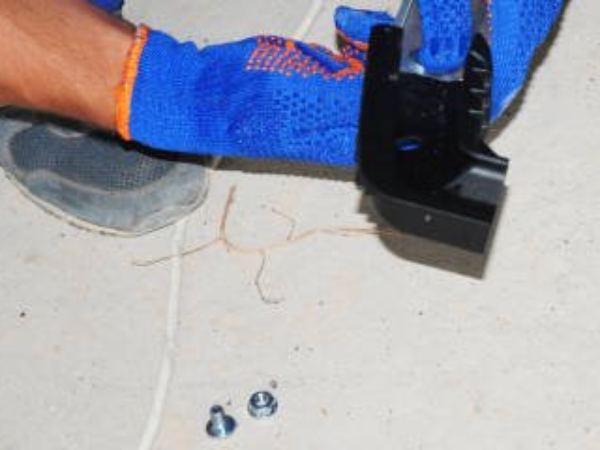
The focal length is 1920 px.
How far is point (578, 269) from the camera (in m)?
1.174
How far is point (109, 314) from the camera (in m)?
1.168
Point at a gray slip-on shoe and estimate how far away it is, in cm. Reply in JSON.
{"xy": [90, 173], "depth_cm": 120.5}
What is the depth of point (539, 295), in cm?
116.7
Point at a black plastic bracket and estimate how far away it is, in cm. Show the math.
Location: (430, 145)
Edge pixels: (394, 25), (462, 248)
Size in pixels = √((462 − 394)² + (248 − 25)²) = 233 px
Physical size ≈ 12.0 cm
Depth = focal length × physical size / size in pixels = 1920 × 12.0 / 233 = 98.9 cm
